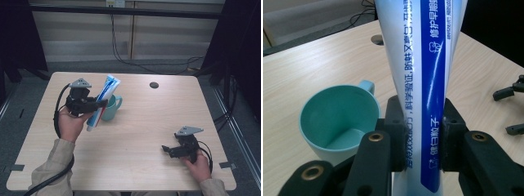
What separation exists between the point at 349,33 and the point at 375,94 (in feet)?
0.709

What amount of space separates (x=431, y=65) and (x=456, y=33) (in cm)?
2.1

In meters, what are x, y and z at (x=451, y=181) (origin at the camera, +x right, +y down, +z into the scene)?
(0.087, 0.125, 0.261)

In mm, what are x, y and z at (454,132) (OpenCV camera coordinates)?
(27, 15, 76)

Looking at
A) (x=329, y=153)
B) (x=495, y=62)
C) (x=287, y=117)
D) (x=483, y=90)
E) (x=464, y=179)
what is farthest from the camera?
(x=495, y=62)

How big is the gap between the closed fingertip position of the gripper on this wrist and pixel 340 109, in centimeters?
15.9

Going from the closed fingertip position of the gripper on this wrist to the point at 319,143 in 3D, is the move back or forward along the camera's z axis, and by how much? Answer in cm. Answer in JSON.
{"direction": "forward", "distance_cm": 12.0}

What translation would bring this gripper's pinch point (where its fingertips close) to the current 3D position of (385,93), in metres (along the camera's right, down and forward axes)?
(-0.029, -0.017, 0.243)

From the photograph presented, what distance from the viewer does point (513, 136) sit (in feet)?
1.068

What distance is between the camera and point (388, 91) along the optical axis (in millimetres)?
361

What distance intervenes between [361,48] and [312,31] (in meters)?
1.409

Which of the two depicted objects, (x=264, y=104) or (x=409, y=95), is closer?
(x=409, y=95)

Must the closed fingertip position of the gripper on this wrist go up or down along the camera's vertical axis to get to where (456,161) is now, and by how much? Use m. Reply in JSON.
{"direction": "down", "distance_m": 0.021}

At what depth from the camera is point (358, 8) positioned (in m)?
1.981

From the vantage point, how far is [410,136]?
82 millimetres

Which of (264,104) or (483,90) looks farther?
(483,90)

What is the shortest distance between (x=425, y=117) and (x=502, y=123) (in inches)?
13.12

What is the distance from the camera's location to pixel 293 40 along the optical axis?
1478 mm

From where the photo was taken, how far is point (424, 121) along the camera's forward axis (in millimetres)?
81

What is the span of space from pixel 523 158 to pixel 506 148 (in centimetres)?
3.1

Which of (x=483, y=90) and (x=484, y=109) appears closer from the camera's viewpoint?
(x=484, y=109)

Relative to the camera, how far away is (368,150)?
2.51 inches

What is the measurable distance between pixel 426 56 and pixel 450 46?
13 millimetres

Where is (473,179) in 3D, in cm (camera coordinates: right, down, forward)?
(3.1, 3.2, 6.8)

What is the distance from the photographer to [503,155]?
0.197 feet

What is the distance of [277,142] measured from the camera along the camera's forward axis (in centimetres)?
26.9

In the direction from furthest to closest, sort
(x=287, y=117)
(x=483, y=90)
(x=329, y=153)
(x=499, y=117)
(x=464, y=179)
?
1. (x=483, y=90)
2. (x=499, y=117)
3. (x=287, y=117)
4. (x=329, y=153)
5. (x=464, y=179)
